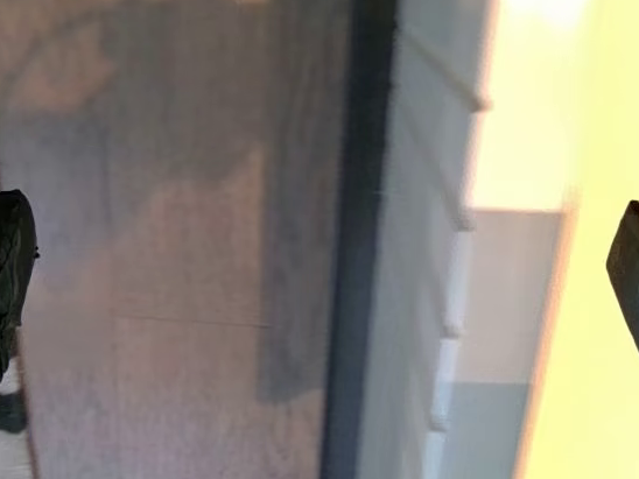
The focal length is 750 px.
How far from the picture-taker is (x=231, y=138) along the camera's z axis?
55.3 cm

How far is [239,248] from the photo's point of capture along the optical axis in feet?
1.916

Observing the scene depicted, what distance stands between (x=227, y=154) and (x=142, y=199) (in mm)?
76

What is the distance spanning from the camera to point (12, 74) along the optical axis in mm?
536

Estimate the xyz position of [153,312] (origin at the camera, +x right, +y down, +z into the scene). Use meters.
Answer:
(-0.137, 0.060, 0.604)

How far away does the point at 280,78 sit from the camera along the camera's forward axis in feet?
1.766

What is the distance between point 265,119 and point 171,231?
0.375 ft

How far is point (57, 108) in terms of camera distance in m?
0.545

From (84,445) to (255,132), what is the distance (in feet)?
1.060

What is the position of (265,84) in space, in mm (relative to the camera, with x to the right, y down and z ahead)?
(-40, -110, 540)

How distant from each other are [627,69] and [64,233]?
1.500 ft

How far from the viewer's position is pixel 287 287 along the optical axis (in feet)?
1.953

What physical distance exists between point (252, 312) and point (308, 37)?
0.712 ft

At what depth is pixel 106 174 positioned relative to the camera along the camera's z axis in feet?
1.848

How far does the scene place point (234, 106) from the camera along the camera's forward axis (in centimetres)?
54.6

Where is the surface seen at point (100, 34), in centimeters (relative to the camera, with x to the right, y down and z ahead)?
(-15.6, -14.5, 52.7)

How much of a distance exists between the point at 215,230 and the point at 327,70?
147 millimetres

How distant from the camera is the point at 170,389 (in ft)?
2.065
